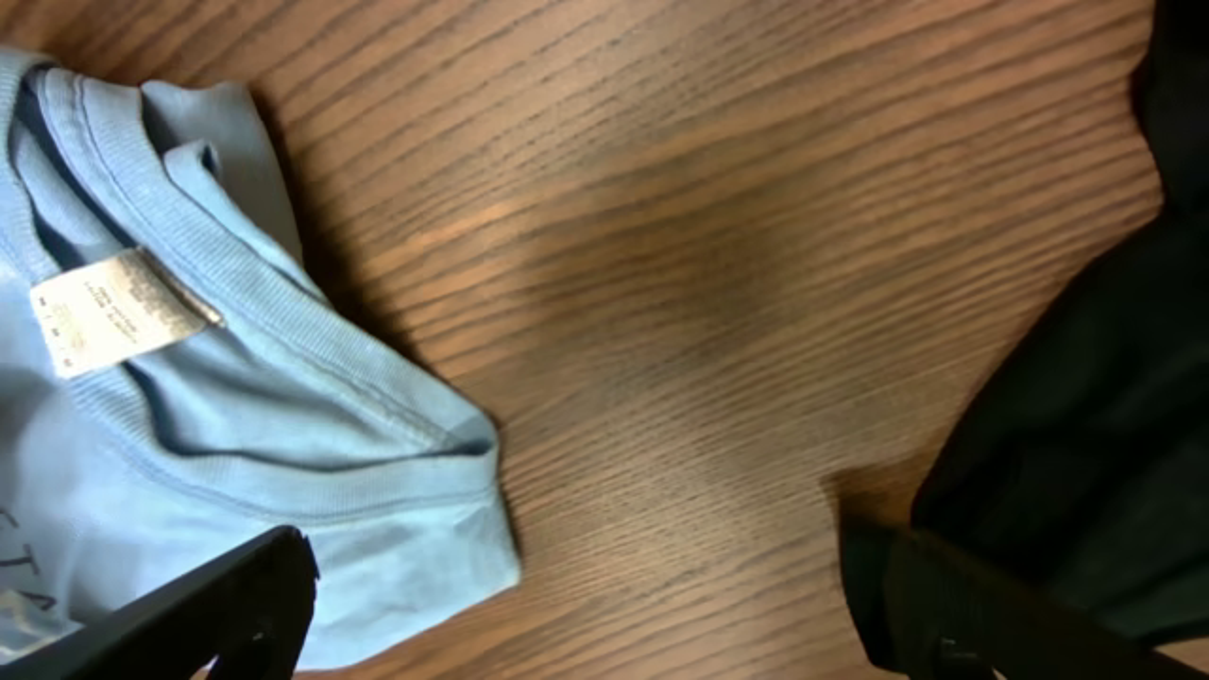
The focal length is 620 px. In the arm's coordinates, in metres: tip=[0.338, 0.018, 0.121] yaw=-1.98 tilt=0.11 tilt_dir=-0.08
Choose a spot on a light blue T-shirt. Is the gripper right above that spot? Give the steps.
Light blue T-shirt: pixel (267, 425)
Going straight down, the gripper lands at: (613, 320)
Offset right in the picture ~ -0.118 m
Offset up in the picture ~ -0.033 m
Picture right, in the arm's axes = (cos(yaw), sin(yaw)) = (cos(-1.98), sin(-1.98)) = (-0.398, -0.917)
Picture up, in the arm's axes = (-sin(yaw), cos(yaw)) = (0.917, -0.398)
Move = offset right * picture right + offset up * picture up = -0.118 * (-0.398, -0.917) + (-0.033) * (0.917, -0.398) = (0.017, 0.121) m
New position = tip + move = (0.338, 0.018) + (0.017, 0.121) = (0.355, 0.139) m
Length of the move = sqrt(0.017**2 + 0.121**2) = 0.122 m
Lined up (within 0.02 m)? 0.122 >= 0.02, so no
